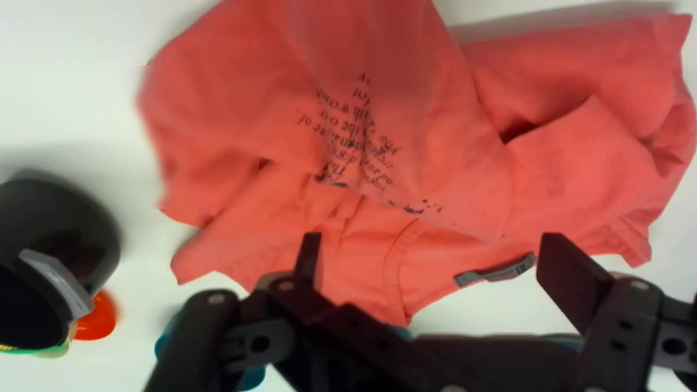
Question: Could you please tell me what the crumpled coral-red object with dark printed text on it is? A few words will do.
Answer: A piece of fabric, likely a garment

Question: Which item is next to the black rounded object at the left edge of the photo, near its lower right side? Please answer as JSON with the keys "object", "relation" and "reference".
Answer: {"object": "small shiny orange-red item", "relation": "next to", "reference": "black rounded object"}

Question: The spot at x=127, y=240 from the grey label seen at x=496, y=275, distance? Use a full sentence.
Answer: A straight line from the spot at x=127, y=240 to the grey label seen at x=496, y=275 would be 0.318 metres long.

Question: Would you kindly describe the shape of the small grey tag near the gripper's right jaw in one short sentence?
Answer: It is a narrow, slightly curved strip.

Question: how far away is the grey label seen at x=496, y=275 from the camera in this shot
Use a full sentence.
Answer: The distance between the lens and the grey label seen at x=496, y=275 is 0.328 metres.

